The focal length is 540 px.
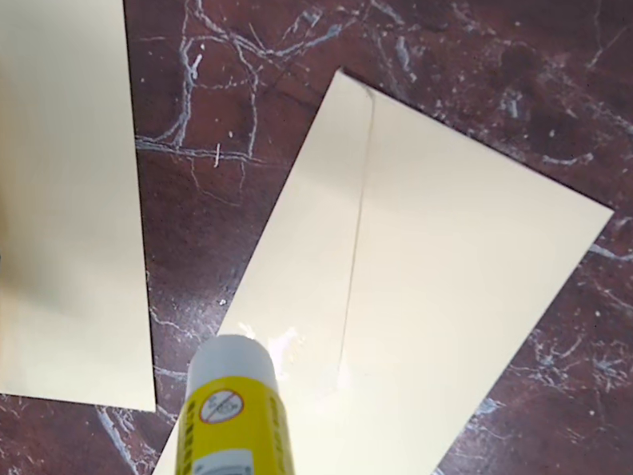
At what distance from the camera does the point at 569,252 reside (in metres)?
0.217

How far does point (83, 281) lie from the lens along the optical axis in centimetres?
24.6

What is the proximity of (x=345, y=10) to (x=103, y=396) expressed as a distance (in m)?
0.199

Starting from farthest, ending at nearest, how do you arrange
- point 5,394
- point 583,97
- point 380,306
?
point 5,394 → point 380,306 → point 583,97

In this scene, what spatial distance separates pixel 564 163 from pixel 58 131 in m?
0.207

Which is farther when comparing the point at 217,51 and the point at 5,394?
the point at 5,394

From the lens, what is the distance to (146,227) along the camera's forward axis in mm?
237

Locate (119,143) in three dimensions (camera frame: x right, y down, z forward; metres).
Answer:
(-0.089, -0.039, 0.231)

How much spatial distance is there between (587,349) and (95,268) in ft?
0.691

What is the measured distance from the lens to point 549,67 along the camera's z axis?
20.7 centimetres

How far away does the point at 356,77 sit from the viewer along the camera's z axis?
0.704 feet

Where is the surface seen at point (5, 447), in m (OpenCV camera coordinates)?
(-0.175, 0.110, 0.273)

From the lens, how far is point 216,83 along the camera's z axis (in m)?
0.222

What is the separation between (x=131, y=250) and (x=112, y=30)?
0.292 feet

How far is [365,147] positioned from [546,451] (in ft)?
0.450

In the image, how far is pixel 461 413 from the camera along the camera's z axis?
234 millimetres

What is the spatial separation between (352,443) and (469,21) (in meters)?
0.165

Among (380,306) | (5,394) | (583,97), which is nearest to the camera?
(583,97)

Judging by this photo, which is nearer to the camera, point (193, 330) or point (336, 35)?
point (336, 35)

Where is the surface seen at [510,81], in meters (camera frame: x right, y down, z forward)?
(0.067, -0.051, 0.209)

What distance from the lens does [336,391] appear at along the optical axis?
0.238m

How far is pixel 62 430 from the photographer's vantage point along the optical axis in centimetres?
26.5
